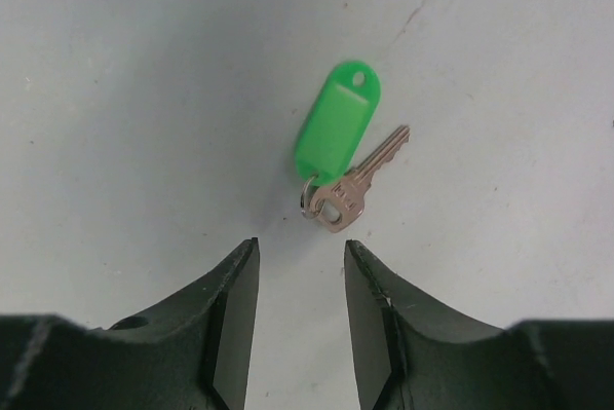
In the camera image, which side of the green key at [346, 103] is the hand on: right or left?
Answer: Left.
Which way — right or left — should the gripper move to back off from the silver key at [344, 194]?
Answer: Left.
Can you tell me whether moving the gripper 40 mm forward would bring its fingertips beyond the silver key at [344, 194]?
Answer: Yes.
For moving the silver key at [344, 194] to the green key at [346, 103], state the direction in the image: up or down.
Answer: Up.
